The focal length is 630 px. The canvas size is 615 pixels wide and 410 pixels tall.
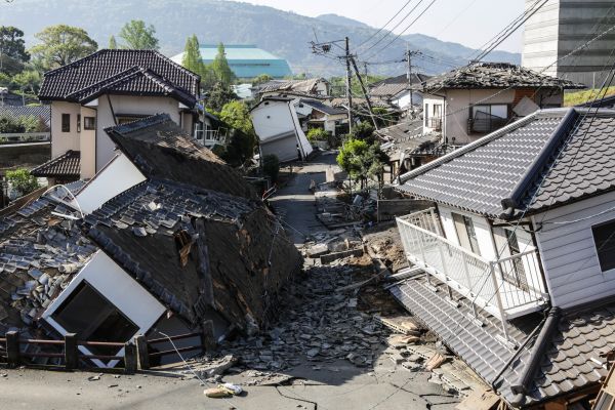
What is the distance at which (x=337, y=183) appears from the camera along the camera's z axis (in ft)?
129

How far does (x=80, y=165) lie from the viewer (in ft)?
101

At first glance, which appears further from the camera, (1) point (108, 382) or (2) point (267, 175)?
(2) point (267, 175)

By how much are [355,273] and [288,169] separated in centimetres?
2892

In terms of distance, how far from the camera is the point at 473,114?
92.2ft

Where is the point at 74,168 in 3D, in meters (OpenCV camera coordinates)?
(-11.64, -1.82, 31.33)

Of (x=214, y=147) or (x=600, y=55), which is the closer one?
(x=214, y=147)

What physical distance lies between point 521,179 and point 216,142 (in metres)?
29.6

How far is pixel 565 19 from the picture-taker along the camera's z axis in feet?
227

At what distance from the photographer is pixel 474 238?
13547mm

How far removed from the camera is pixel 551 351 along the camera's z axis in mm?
10133

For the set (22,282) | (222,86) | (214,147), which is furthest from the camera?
(222,86)

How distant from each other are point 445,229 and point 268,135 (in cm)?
4015

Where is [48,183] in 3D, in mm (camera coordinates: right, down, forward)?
(-13063, -1061, 31672)

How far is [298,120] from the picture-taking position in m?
59.8

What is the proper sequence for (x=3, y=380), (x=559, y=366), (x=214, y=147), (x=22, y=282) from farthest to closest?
(x=214, y=147)
(x=22, y=282)
(x=3, y=380)
(x=559, y=366)

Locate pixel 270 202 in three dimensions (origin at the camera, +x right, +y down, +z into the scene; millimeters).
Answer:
(-2146, -147, 36000)

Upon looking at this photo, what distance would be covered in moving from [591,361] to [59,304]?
1037 centimetres

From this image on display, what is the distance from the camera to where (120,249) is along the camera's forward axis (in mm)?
12984

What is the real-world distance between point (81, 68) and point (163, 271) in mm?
23611

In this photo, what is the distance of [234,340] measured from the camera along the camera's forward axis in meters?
13.9

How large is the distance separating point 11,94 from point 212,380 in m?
75.4

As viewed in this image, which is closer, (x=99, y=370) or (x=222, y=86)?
(x=99, y=370)
